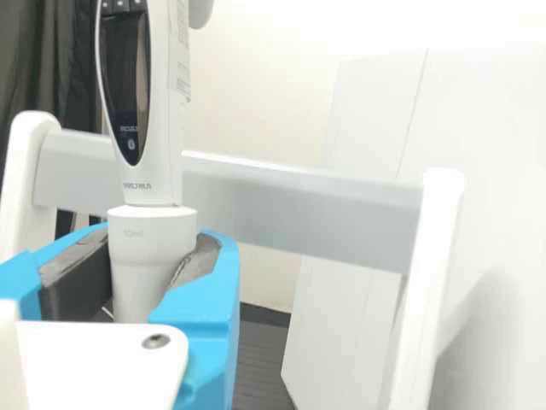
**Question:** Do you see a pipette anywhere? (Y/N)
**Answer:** Y

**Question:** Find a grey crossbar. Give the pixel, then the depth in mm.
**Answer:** column 299, row 208, 227 millimetres

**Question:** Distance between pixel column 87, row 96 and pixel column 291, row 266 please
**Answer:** 766 millimetres

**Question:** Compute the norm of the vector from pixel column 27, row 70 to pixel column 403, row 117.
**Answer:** 1110 millimetres

